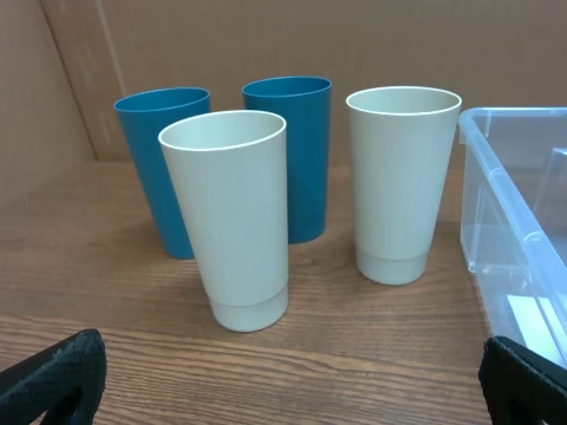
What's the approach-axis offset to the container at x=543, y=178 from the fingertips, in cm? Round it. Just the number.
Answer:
30
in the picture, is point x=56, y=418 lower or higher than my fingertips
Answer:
lower
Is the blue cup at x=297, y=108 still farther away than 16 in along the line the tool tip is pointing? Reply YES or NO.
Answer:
NO
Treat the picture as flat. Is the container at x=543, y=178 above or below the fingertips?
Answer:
above
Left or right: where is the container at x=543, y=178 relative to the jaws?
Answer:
right
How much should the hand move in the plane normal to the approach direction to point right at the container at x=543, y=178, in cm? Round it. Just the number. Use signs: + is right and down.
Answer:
(25, 7)
